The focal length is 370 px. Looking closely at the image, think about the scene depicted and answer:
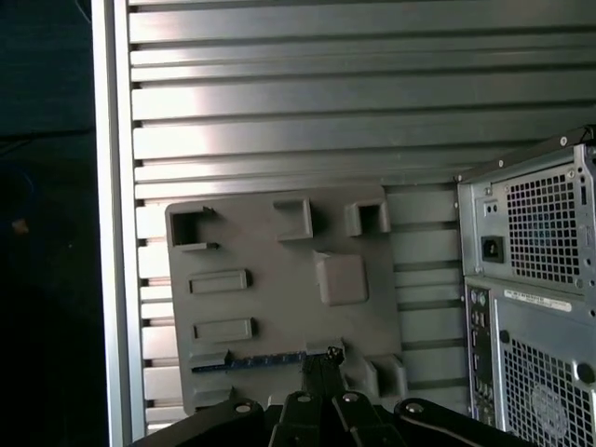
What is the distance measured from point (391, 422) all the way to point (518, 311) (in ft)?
0.710

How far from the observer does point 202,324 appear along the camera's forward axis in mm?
348

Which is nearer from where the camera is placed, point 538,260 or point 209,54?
point 538,260

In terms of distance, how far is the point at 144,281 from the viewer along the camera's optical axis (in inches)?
14.48

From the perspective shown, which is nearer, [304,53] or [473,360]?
[473,360]

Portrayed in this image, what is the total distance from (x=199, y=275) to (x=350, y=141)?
19.8 centimetres

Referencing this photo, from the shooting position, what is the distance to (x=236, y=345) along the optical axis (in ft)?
1.172

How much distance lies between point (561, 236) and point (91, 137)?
1.276m

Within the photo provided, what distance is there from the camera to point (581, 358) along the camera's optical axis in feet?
0.717

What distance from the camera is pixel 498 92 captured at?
1.240 feet

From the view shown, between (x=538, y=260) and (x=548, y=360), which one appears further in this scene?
(x=538, y=260)

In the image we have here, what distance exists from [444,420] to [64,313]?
1309mm

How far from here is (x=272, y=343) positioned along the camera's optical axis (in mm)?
358

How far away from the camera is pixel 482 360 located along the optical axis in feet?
1.090

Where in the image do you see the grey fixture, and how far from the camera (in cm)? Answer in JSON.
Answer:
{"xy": [280, 298], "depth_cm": 35.9}

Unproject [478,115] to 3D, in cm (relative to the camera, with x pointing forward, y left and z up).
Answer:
(37.7, -18.7, 11.6)

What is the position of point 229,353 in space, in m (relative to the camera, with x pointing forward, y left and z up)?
(0.355, 0.065, -0.120)

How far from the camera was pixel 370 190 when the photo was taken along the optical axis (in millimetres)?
366
